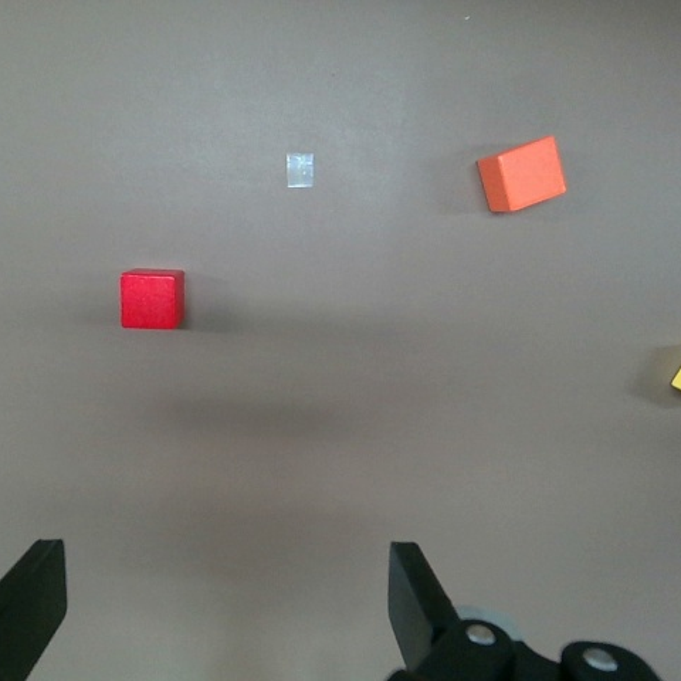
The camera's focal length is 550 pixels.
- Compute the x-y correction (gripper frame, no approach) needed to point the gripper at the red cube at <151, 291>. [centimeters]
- 9.1 centimeters left, 8.2 centimeters up
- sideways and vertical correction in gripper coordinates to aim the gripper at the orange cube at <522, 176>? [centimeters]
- 23.0 centimeters right, 18.0 centimeters up
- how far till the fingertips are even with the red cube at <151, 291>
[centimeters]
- 33.4 centimeters
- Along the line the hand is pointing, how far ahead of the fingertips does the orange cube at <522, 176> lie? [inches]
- 12.5 inches
